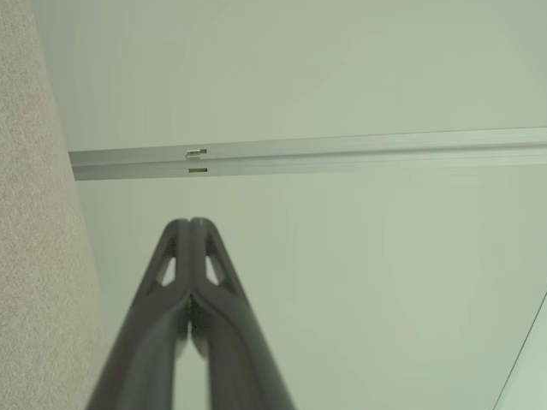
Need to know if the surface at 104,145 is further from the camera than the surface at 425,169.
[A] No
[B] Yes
A
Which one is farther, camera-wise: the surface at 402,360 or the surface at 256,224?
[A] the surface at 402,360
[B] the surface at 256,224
A
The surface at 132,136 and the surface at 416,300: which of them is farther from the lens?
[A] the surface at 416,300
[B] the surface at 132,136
A
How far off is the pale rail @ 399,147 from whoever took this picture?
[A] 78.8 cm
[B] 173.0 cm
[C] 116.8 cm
A
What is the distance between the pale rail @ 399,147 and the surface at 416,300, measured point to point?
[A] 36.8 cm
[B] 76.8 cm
A
